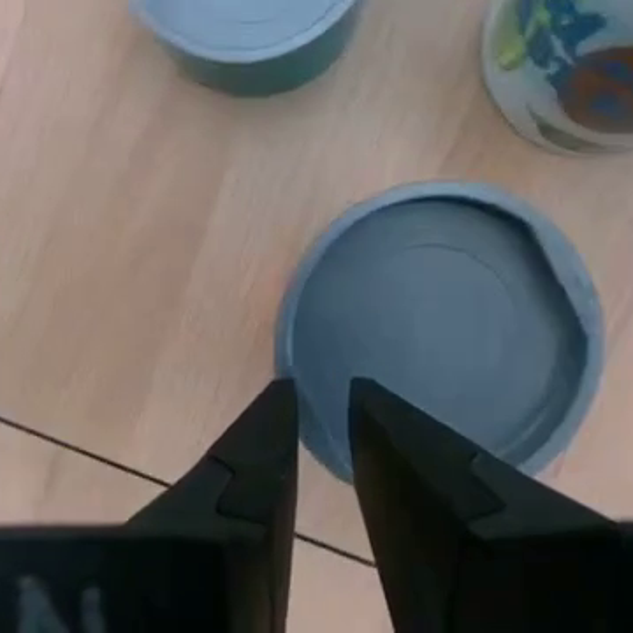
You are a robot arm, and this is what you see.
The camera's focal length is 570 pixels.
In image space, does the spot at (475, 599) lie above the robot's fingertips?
No.

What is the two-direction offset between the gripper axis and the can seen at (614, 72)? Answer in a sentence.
It needs 6.5cm to the right and 6.2cm up.

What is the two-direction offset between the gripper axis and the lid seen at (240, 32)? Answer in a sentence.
It needs 1.7cm to the left and 7.2cm up.

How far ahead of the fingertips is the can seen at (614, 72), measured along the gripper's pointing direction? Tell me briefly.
3.7cm ahead.

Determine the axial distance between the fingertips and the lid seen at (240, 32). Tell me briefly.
Approximately 5.8cm.

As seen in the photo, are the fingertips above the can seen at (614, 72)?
No.

